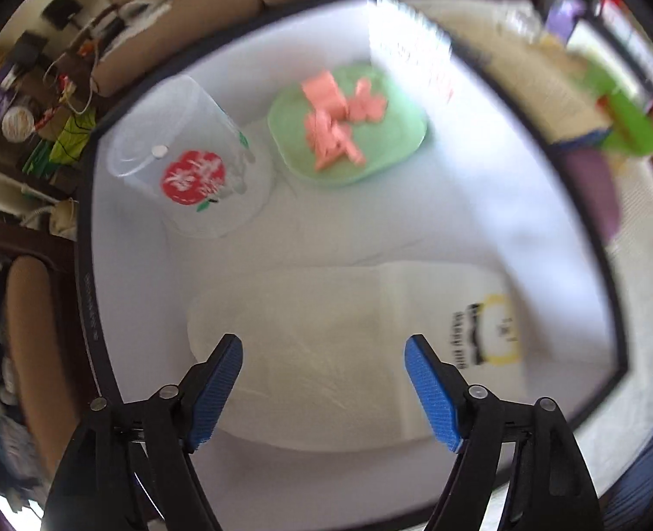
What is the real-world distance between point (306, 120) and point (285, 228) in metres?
0.095

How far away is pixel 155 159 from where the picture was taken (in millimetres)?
130

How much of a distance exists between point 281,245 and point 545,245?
0.630 ft

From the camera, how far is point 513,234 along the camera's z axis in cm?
14.0

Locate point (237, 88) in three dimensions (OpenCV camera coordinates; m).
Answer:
(-0.077, -0.156, 0.187)

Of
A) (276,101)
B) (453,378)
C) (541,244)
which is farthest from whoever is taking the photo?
(276,101)

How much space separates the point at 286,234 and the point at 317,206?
0.035m

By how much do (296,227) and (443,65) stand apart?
167 millimetres

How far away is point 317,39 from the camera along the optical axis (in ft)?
0.551

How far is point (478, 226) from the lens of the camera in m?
0.187

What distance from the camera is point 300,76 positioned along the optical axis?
203 millimetres

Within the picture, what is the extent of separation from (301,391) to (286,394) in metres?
0.013

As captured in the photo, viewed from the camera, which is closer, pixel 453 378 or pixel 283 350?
pixel 453 378

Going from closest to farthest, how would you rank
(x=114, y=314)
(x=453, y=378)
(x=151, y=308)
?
(x=453, y=378) < (x=114, y=314) < (x=151, y=308)

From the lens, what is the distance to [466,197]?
0.184m

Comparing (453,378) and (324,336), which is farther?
(324,336)

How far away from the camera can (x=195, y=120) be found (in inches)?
5.51

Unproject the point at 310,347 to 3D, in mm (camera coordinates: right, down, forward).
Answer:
(-12, 62, 196)

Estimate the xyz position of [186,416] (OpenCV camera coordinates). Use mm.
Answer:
(-44, 48, 66)

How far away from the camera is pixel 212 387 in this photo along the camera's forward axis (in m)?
0.086

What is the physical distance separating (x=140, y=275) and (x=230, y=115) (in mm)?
164

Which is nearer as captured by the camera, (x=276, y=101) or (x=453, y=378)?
(x=453, y=378)

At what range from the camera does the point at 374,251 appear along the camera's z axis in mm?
206
